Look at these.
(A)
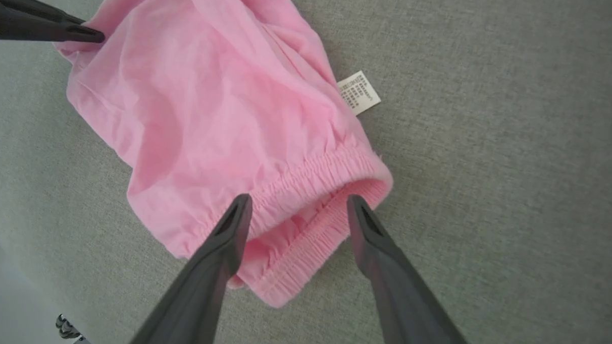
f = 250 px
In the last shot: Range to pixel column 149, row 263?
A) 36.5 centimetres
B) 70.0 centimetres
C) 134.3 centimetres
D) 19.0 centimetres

D) 19.0 centimetres

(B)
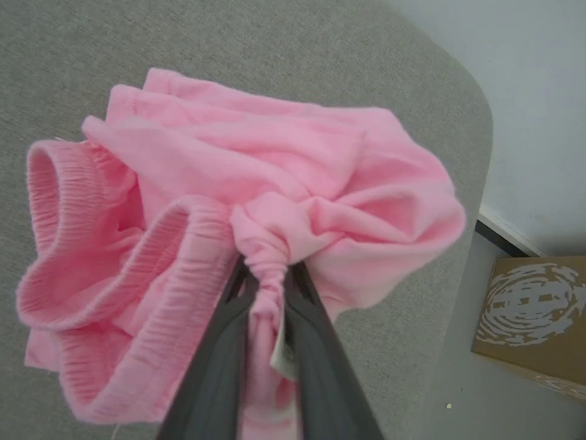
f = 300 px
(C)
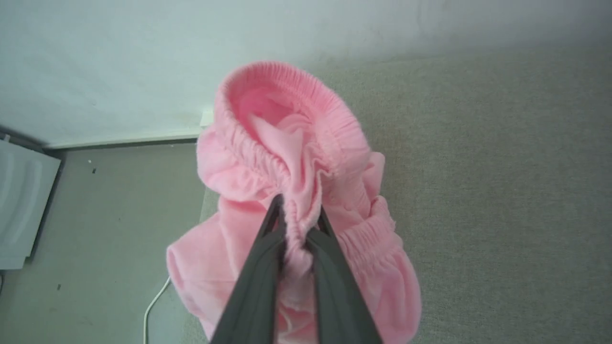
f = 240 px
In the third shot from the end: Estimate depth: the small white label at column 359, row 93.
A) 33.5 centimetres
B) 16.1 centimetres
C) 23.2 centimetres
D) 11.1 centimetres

B) 16.1 centimetres

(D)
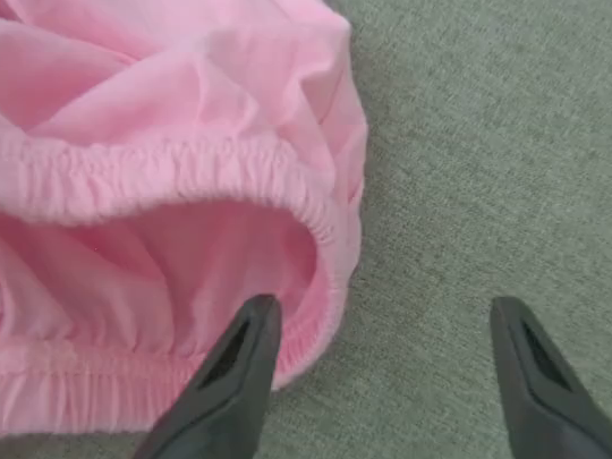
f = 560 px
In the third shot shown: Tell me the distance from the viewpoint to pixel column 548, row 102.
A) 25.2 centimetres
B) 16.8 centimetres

A) 25.2 centimetres

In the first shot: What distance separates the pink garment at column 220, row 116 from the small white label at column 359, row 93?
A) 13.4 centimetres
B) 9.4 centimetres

B) 9.4 centimetres

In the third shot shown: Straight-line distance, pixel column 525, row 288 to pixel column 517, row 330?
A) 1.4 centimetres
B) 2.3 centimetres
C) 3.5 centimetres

C) 3.5 centimetres

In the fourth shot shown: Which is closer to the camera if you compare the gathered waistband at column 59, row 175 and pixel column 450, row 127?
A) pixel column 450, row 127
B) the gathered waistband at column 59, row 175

B) the gathered waistband at column 59, row 175

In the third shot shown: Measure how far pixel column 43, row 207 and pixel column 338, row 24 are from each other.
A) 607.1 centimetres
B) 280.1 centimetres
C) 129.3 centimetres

C) 129.3 centimetres

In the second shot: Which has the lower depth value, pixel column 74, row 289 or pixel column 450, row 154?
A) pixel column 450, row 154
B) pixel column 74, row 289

B) pixel column 74, row 289

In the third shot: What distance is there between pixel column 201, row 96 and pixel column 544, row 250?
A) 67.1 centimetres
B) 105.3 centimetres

A) 67.1 centimetres

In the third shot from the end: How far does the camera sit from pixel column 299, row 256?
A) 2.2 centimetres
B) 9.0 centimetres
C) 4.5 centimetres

B) 9.0 centimetres

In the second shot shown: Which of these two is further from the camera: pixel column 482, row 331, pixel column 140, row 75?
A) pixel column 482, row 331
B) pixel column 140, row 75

A) pixel column 482, row 331

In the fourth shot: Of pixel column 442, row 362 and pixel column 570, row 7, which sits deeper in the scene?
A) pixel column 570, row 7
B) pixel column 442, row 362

A) pixel column 570, row 7

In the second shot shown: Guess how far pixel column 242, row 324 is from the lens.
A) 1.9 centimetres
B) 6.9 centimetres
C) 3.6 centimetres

B) 6.9 centimetres

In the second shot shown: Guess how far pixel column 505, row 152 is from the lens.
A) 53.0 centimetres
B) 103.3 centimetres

A) 53.0 centimetres

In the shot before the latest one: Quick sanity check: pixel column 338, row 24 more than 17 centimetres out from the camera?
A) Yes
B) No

A) Yes

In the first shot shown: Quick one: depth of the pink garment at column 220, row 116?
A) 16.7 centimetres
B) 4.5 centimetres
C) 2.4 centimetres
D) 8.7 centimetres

A) 16.7 centimetres

